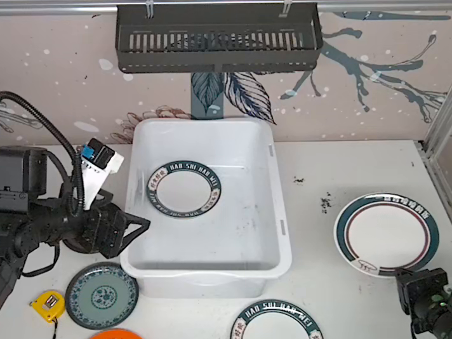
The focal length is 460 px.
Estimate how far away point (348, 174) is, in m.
1.173
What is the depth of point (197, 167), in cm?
115.9
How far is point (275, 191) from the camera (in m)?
0.958
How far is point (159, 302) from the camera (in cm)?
94.3
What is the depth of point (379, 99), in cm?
116.9
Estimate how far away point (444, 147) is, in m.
1.236
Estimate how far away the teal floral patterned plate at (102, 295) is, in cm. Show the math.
Edges: (66, 295), (138, 295)
Physical size ≈ 15.0 cm
Apparent size = 138 - 66 = 72 px
Distance = focal length · physical size / apparent size = 460 · 15.0 / 72 = 95.8 cm
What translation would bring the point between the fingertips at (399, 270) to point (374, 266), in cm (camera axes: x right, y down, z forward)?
-3.6, -0.2, 2.0
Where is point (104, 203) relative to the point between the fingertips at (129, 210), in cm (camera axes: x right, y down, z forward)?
-4.4, -1.0, 2.1
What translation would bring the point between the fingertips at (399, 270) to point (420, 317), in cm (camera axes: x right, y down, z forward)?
-1.9, 5.2, -11.2
